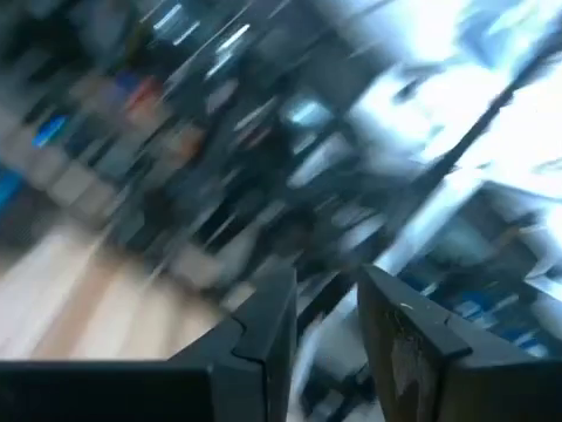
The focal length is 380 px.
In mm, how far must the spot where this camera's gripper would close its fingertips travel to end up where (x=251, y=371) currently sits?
63

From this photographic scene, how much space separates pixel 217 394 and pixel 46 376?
0.052 feet

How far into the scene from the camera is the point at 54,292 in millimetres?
422

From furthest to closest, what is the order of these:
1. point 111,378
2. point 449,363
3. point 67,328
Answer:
1. point 67,328
2. point 449,363
3. point 111,378

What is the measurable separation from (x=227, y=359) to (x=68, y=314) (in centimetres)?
42.7

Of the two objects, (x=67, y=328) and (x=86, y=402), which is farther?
(x=67, y=328)

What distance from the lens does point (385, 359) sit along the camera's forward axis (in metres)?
0.08

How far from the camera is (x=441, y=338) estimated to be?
0.208 ft

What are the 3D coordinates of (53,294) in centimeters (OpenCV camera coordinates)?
(-24.6, 9.1, 41.7)

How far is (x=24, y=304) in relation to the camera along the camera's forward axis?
1.247 feet

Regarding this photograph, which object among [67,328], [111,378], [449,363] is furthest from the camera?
[67,328]

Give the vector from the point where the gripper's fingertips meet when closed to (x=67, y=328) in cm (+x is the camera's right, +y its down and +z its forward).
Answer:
(-23.4, 10.1, 28.6)

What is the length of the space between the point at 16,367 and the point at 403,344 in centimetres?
6.2

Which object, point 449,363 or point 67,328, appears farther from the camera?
point 67,328

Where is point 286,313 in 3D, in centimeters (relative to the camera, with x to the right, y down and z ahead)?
(0.1, 2.0, 7.6)

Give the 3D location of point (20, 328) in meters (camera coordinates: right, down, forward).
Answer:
(-0.240, 0.109, 0.355)

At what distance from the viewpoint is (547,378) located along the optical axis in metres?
0.04

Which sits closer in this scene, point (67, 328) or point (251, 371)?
point (251, 371)

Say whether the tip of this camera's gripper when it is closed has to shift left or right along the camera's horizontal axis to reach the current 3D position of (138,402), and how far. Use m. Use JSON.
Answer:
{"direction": "left", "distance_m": 0.028}

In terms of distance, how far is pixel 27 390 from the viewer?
3.6 cm

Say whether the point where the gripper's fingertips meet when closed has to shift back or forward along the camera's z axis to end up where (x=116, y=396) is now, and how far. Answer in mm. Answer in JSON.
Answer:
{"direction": "back", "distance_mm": 73}

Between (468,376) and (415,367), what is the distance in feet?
0.06

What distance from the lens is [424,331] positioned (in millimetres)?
66

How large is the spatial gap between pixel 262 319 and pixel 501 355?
0.04 m

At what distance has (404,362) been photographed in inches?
2.83

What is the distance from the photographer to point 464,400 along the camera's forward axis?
2.03 inches
